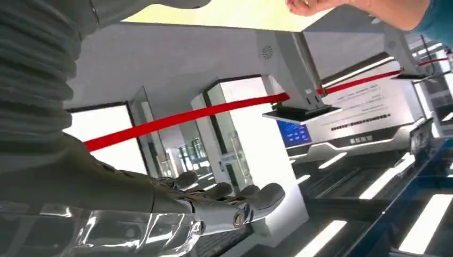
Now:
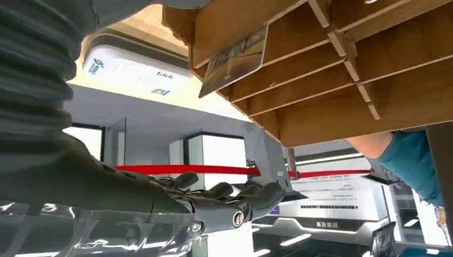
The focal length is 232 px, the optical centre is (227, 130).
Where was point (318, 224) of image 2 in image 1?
[351, 141]
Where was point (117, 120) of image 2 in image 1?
[137, 91]
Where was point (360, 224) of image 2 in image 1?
[395, 130]
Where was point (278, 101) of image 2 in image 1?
out of view
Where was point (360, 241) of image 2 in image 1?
[397, 146]
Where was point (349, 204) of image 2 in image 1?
[381, 114]
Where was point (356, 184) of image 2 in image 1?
[384, 92]
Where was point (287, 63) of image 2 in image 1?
out of view
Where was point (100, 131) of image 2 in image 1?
[124, 106]
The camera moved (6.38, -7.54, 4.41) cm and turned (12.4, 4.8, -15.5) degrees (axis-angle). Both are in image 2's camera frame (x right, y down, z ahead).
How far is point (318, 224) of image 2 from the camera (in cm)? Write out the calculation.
Same point in image 1: (351, 141)
Lens distortion: small
Without the rotation = (351, 141) rotated by (-12.4, -4.8, 15.5) degrees = (318, 222)
Parallax in y = 222 − 224 = -2 px, too small to triangulate
Depth by eye ≈ 787.3 cm
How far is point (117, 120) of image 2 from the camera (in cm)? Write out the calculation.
Same point in image 1: (137, 91)
Lens distortion: small
Without the rotation = (137, 91) rotated by (-12.4, -4.8, 15.5) degrees = (124, 115)
Parallax in x = 124 − 117 = 7 px, too small to triangulate
Depth by eye ≈ 295.4 cm
